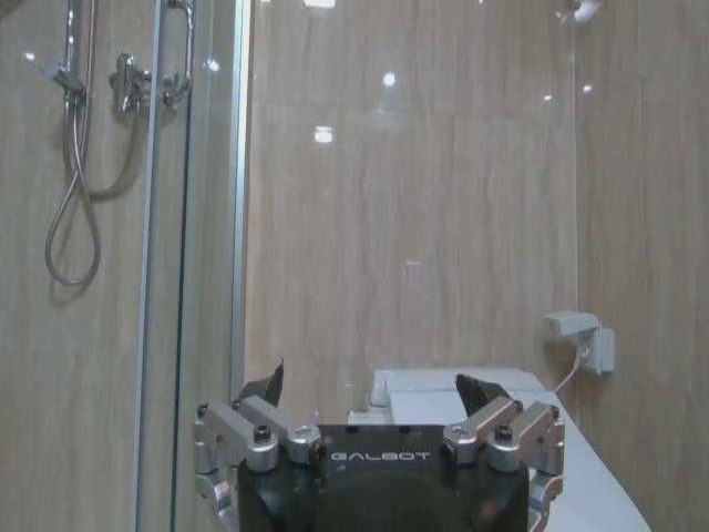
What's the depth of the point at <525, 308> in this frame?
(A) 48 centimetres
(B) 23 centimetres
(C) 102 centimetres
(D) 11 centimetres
C

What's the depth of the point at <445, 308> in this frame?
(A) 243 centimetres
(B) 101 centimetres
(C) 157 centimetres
B

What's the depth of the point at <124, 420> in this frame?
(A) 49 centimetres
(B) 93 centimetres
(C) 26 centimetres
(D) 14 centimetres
B

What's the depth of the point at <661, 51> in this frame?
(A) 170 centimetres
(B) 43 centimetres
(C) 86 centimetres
C

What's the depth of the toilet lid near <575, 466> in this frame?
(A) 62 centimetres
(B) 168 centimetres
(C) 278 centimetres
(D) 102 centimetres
A

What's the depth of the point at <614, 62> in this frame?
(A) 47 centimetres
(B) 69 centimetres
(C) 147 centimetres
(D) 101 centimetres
D

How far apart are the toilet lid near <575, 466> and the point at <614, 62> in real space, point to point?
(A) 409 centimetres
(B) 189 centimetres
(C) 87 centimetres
C

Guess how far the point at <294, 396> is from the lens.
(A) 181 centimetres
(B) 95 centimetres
B

